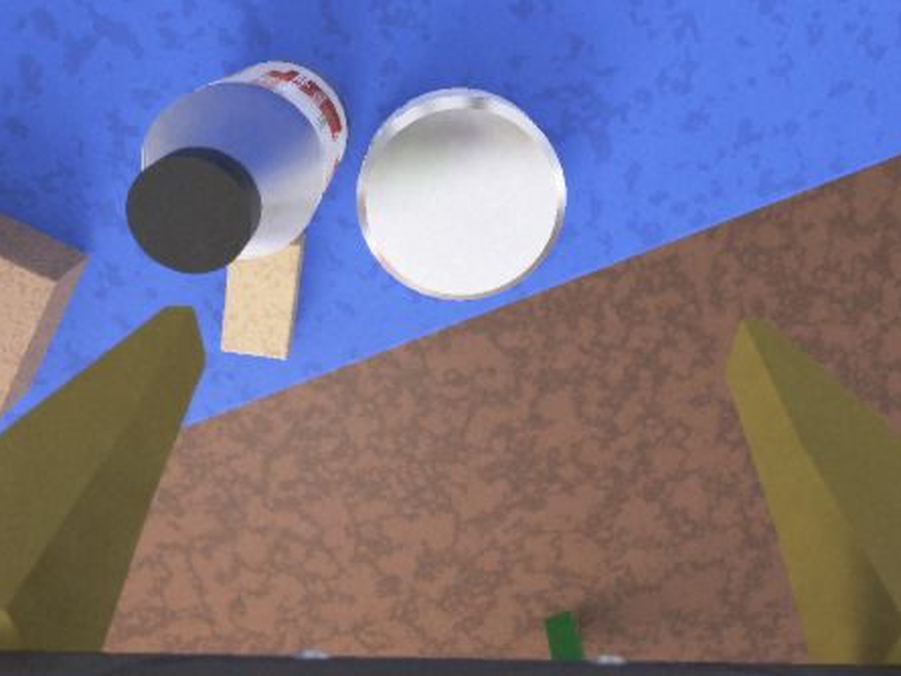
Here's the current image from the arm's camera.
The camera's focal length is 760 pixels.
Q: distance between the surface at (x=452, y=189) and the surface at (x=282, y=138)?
About 97 millimetres.

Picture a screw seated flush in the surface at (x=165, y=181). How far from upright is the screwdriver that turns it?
About 0°.

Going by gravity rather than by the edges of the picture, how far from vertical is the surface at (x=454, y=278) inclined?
About 90°.

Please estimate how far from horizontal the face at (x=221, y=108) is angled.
About 65°.

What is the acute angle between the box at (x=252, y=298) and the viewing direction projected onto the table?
About 15°.

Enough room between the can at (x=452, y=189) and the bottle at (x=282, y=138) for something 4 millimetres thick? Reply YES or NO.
YES.

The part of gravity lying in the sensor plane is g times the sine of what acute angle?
About 25°.

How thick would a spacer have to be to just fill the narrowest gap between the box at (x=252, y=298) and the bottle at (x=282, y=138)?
About 21 millimetres.

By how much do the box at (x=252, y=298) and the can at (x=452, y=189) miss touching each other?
About 29 millimetres.

